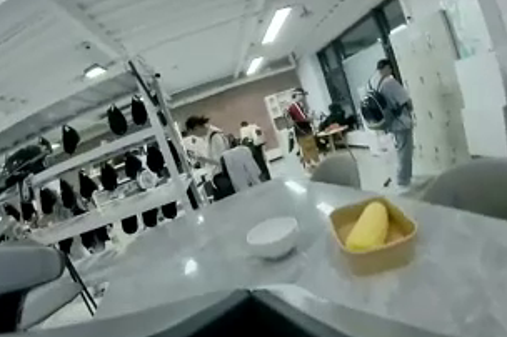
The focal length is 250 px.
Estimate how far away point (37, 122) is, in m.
1.53
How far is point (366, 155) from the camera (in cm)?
451.2
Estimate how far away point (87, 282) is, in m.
1.43
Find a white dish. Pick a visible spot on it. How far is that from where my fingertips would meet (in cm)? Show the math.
Where the fingertips would meet: pixel (237, 285), depth ≈ 10.7 cm
White dish: pixel (271, 239), depth ≈ 43.5 cm
Forward = object depth - fingertip depth = 43.5 - 10.7 = 32.8 cm
Right of the fingertips ≈ 3.8 cm
Down from the fingertips ≈ 7.5 cm
Total distance = √(forward² + right² + down²) = √(32.8² + 3.8² + 7.5²) = 33.9 cm
